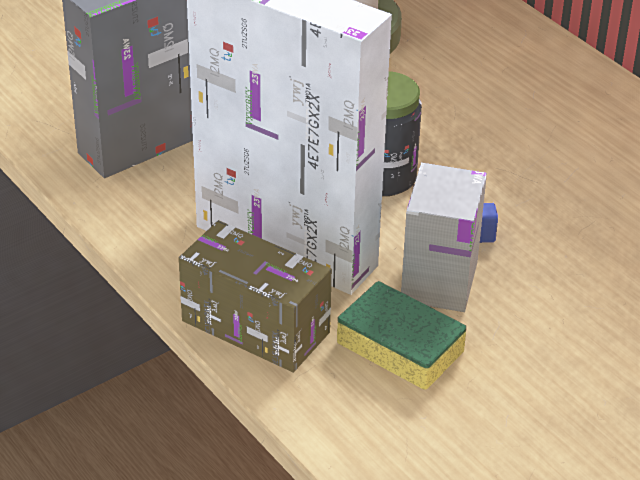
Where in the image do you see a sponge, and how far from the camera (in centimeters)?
(401, 334), 154.3 centimeters

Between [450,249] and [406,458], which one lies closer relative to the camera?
[406,458]

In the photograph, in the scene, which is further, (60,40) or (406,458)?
(60,40)

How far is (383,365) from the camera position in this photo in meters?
1.55

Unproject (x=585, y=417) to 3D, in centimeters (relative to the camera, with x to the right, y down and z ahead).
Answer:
(24.7, 16.5, 151.3)

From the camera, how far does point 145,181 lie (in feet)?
5.80

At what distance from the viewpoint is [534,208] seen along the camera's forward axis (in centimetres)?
174.3

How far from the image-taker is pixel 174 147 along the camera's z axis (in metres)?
1.81

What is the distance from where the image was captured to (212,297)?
5.094 ft

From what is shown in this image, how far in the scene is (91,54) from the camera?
1665 mm

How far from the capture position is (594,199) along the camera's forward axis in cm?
175.6

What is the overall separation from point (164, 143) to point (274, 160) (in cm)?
24.9

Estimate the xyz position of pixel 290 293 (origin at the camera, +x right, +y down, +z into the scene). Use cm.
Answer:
(-2.7, 5.0, 150.9)

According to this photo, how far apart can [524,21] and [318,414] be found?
0.71m

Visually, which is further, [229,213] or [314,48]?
[229,213]

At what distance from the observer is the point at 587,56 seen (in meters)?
1.96

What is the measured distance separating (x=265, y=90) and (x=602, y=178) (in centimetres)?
44.4

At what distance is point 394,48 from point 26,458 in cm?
93.1
